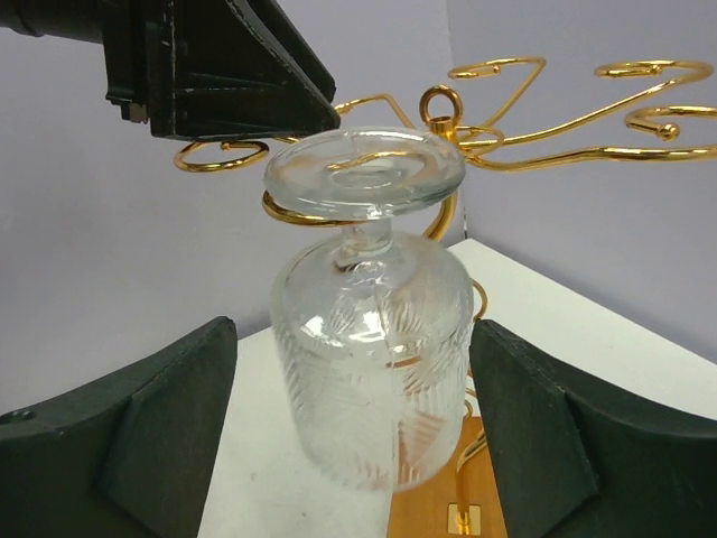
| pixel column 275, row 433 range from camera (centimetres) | 52 |
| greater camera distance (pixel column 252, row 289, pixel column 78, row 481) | pixel column 252, row 289 |
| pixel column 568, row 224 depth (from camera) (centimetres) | 62 |
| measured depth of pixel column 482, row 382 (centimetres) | 14 |
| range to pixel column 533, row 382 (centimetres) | 10 |
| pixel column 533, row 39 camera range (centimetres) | 55 |
